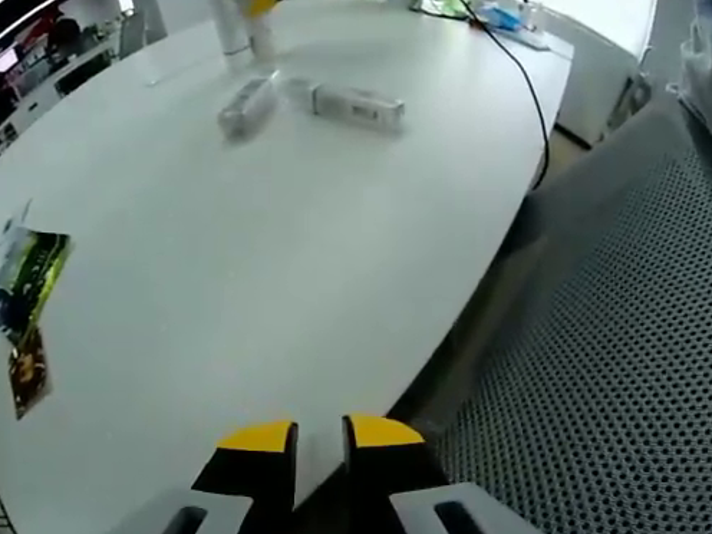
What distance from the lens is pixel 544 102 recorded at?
355 mm

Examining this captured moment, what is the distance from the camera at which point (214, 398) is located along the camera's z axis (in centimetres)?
13.3

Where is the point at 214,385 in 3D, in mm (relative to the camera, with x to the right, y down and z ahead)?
(-72, 61, 137)

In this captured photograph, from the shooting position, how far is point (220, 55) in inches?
16.89

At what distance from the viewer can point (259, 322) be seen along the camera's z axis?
0.517ft

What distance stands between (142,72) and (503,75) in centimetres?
72.4

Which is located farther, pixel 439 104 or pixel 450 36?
pixel 450 36

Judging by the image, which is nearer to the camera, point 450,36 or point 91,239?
point 91,239

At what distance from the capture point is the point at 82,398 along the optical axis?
0.12m

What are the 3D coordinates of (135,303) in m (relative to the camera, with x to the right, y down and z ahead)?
(-0.141, 0.023, 0.158)

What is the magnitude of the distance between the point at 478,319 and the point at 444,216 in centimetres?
7.6

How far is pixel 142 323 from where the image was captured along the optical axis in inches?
5.96

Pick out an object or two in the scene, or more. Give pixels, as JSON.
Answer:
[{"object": "black cable", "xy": [528, 82]}, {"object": "clear bottle", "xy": [247, 104]}, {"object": "upright tube", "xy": [227, 7]}]

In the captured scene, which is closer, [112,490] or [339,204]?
[112,490]

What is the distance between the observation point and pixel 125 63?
0.55 m

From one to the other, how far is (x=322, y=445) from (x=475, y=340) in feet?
0.33

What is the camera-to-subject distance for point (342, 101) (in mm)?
249

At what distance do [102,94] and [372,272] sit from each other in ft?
2.38
